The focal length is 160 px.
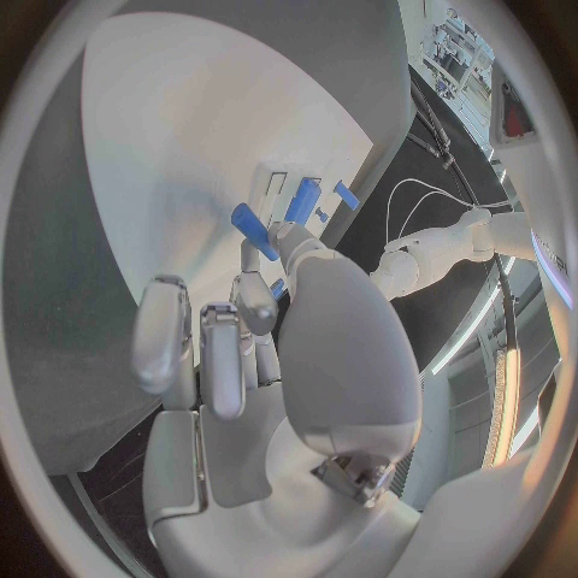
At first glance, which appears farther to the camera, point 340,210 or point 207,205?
point 340,210

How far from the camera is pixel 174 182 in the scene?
7.1cm

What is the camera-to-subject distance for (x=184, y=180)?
2.99 inches

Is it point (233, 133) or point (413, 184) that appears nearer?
point (233, 133)

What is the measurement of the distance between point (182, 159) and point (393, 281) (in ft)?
1.23

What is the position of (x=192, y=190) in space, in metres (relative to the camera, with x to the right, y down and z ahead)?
(-0.056, -0.048, 0.084)

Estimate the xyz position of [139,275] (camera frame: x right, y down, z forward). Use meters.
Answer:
(-0.099, -0.007, 0.086)

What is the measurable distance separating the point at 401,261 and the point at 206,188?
0.37 meters

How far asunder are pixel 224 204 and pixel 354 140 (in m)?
0.20

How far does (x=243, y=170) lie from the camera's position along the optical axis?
0.343 feet

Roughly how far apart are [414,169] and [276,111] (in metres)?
0.73

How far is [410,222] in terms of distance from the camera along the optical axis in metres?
0.56

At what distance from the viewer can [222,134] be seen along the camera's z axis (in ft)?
0.24

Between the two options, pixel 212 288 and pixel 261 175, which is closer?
pixel 261 175

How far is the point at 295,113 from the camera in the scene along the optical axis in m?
0.10

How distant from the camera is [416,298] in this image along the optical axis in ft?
2.47

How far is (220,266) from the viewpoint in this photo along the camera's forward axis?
16.3 cm
